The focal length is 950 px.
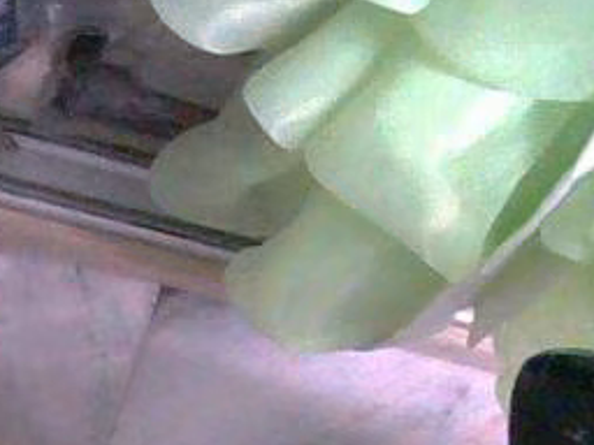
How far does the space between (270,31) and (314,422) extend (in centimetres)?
36.8

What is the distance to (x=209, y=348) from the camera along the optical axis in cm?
62.5

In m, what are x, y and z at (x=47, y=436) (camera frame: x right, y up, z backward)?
(-0.164, -0.141, -0.600)

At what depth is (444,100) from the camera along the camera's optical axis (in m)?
0.27

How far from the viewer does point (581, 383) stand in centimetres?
9.3

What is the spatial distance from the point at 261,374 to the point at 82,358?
4.73 inches

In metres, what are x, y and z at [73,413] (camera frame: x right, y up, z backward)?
(-0.147, -0.125, -0.601)

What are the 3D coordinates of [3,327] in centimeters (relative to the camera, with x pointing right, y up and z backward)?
(-19.1, -6.8, -59.4)

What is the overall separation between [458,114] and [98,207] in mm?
338

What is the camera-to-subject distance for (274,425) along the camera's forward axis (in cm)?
64.5

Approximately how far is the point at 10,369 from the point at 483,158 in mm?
413

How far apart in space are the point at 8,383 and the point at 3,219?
0.354 ft

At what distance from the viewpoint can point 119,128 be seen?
0.56 m

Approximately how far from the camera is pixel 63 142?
551mm

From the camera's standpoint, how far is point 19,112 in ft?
1.78

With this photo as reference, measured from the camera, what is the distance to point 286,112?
1.062 ft

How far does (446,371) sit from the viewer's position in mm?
646
